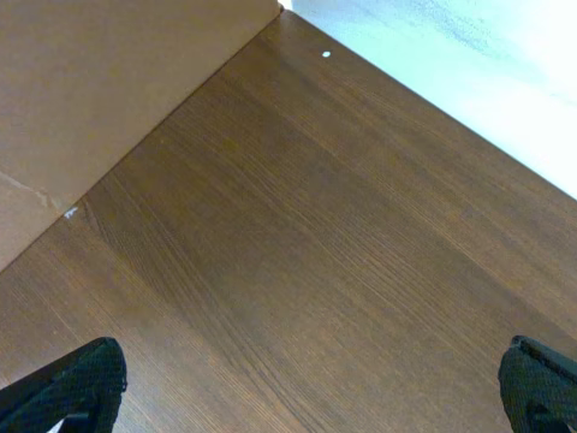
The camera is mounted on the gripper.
range to the spot at pixel (483, 213) (centimetres) ... 46.8
the spot at pixel (168, 153) or the spot at pixel (241, 325) farther away ... spot at pixel (168, 153)
the spot at pixel (60, 170)-the spot at pixel (236, 35) closer to camera ... spot at pixel (60, 170)
the spot at pixel (390, 336) depth (centimetres) ... 43.6
camera range to the spot at pixel (24, 36) (centimetres) ... 36.5
